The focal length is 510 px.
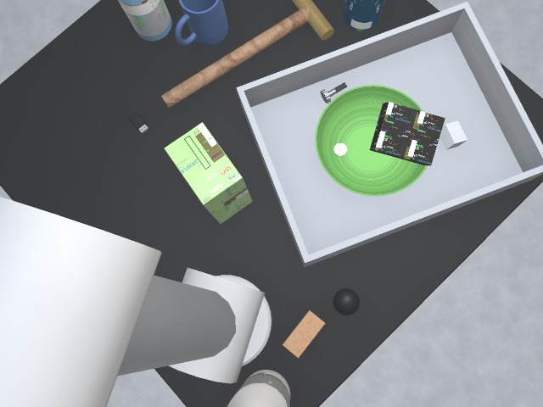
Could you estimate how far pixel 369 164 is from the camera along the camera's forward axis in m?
0.84

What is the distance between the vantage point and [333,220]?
83.2cm

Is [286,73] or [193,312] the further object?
[286,73]

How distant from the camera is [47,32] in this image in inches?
76.91

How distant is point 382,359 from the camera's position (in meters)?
1.64

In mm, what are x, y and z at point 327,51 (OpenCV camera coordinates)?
(100, -270, 898)

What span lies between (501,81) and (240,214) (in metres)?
0.47

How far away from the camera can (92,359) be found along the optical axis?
26.8 cm

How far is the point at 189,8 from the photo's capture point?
88.2cm

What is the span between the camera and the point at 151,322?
1.182ft

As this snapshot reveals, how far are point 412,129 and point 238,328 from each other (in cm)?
39.0

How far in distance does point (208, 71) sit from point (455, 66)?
42.6 centimetres

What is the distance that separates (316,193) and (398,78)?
24.9 cm

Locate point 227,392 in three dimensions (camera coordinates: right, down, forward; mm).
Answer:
(-68, 293, 789)

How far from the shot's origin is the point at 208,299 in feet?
1.73

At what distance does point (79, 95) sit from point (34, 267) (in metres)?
0.73

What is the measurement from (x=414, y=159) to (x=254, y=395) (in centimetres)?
41.1

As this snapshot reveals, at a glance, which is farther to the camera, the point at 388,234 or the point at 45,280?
the point at 388,234

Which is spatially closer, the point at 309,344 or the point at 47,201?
the point at 309,344

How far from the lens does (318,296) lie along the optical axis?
0.81 meters

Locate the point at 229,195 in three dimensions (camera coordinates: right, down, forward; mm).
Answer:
(-60, -12, 730)

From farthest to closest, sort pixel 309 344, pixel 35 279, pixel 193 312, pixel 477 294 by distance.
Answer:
1. pixel 477 294
2. pixel 309 344
3. pixel 193 312
4. pixel 35 279

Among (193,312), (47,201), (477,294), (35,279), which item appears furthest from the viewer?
(477,294)
